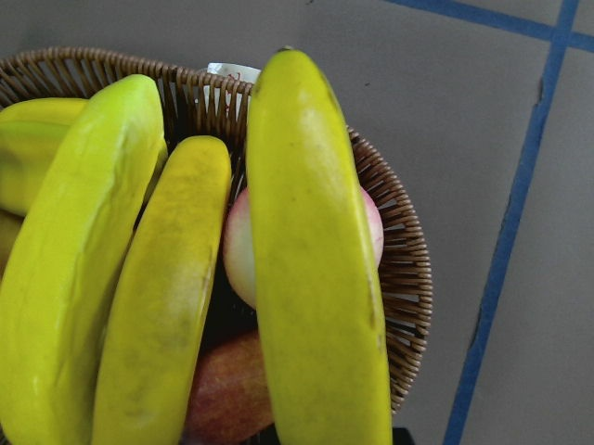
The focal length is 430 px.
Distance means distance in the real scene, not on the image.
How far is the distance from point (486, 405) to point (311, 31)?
264 millimetres

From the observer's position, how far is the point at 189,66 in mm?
281

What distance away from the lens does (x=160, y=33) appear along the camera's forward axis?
28.2 cm

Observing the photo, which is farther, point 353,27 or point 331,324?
point 353,27

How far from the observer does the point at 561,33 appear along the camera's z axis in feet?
0.891

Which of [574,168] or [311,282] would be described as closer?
[311,282]

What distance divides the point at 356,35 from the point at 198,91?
11.1 cm

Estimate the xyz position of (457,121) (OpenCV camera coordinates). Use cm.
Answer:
(10.1, -6.3, 27.3)

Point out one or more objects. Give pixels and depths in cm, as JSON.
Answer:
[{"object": "basket", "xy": [409, 270], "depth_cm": 23.4}]

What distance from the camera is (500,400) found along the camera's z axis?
0.270 meters

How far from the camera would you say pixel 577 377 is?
26.8 centimetres

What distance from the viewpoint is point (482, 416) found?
0.886 ft

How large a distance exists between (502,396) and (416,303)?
0.325 feet

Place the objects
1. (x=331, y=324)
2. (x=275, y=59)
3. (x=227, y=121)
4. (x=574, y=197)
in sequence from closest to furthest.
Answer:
1. (x=331, y=324)
2. (x=275, y=59)
3. (x=227, y=121)
4. (x=574, y=197)

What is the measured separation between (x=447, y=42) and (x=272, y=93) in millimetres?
188

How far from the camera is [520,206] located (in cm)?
27.1

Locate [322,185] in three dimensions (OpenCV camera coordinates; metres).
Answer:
(0.007, -0.010, 0.124)

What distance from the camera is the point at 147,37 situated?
0.282 meters
